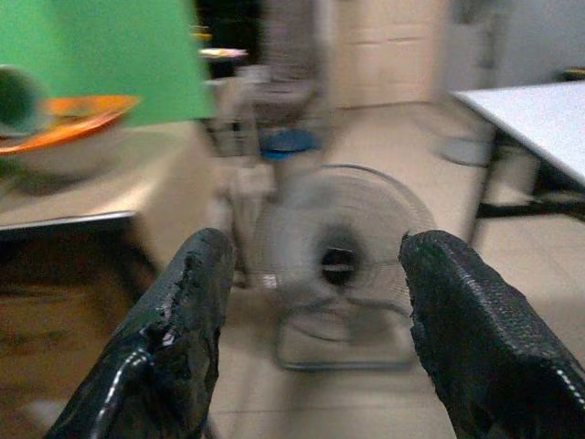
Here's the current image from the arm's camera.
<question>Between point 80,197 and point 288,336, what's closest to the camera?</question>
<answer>point 80,197</answer>
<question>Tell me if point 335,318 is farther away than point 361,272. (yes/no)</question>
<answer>Yes.</answer>
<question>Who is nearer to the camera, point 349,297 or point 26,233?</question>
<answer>point 26,233</answer>
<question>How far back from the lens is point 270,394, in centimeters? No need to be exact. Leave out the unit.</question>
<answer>87</answer>
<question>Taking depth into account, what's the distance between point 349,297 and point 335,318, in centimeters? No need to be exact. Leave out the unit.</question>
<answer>16</answer>
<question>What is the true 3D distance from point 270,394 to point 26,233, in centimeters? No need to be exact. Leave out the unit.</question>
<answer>67</answer>
